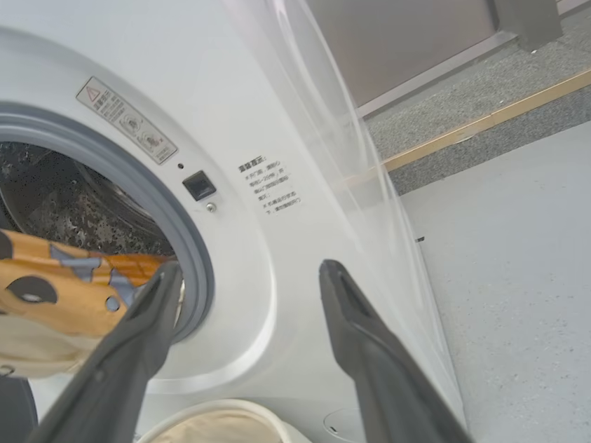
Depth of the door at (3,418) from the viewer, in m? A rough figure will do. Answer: 0.40
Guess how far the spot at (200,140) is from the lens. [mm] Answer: 240
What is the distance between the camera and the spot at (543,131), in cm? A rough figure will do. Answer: 87
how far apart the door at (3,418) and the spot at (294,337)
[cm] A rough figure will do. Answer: 42
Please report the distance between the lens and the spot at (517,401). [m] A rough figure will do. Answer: 0.49
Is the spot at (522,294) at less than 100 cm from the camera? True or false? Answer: true
